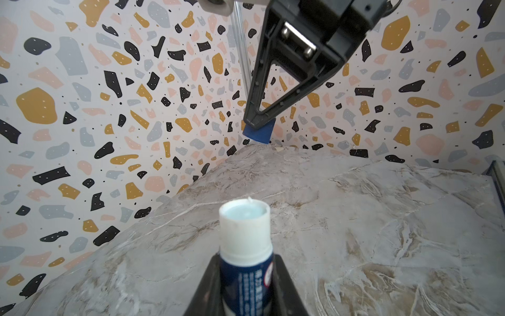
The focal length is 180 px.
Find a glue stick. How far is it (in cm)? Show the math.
Location: (246, 250)
Endpoints: (220, 256), (272, 256)
Size in the image = 272 − 220 = 52 px
Actual size ≈ 2.2 cm
Depth = focal length × actual size / size in the image = 180 × 2.2 / 52 = 7.6 cm
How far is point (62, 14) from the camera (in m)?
0.369
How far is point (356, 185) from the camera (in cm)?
46.0
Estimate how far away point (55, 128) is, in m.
0.389
